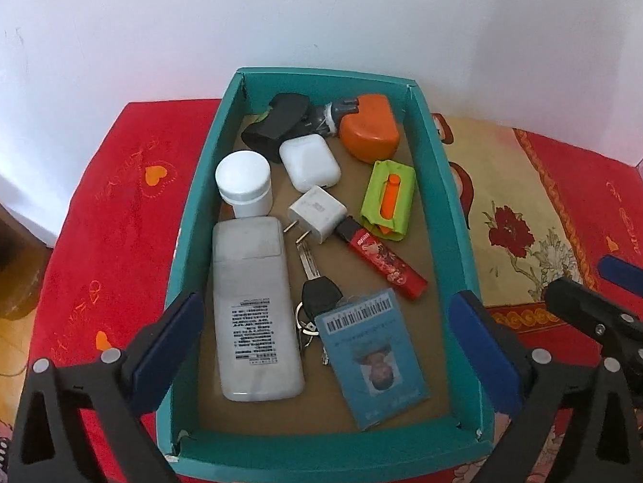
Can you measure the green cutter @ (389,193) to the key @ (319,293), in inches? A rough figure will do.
4 in
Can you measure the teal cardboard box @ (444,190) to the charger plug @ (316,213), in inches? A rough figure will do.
4 in
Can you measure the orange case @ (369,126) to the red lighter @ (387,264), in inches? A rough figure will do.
5 in
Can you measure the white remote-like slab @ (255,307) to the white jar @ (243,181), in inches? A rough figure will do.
3 in
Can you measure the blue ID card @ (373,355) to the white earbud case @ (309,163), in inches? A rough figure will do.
6 in
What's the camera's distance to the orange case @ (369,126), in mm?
252 mm
